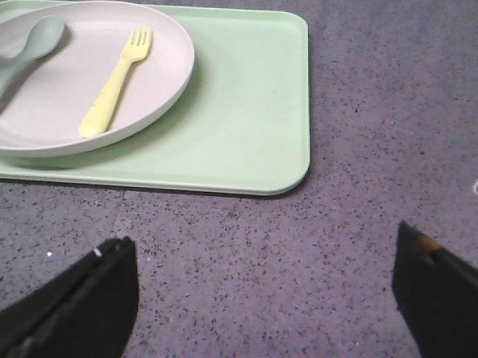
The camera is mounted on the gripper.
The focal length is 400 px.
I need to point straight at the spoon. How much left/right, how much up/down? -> Left 228 mm; up 41 mm.
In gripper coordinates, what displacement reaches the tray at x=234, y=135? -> Left 23 mm; down 33 mm; forward 227 mm.
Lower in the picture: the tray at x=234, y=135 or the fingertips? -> The fingertips.
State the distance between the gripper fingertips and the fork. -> Approximately 275 mm.
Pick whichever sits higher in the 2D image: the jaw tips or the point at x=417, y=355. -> The jaw tips.
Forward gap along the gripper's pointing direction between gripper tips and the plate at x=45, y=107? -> Approximately 257 mm.
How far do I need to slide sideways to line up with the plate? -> Left 196 mm.
